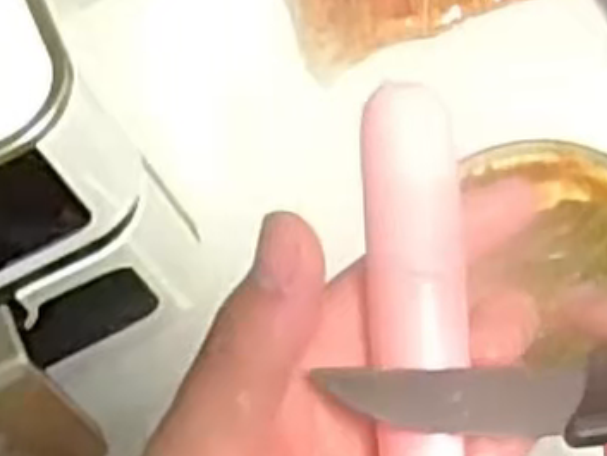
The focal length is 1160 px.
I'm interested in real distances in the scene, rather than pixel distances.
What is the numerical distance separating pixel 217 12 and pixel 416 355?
0.756 meters

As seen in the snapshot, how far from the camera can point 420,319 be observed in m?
0.304

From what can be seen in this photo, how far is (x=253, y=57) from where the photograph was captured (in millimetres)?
1041

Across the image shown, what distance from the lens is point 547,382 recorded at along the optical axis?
0.295 m

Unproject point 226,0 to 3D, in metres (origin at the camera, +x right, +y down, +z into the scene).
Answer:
(-0.064, -0.195, 1.017)

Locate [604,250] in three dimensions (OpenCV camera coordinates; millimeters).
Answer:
(208, 16, 786)

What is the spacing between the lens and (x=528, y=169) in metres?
0.834

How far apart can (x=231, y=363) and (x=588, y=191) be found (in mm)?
613

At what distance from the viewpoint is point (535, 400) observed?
29.1cm

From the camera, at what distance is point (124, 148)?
730mm

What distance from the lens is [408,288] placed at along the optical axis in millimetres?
306

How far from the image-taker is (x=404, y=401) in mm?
288

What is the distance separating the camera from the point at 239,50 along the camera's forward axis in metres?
1.036

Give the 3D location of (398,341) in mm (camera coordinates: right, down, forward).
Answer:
(25, 29, 303)
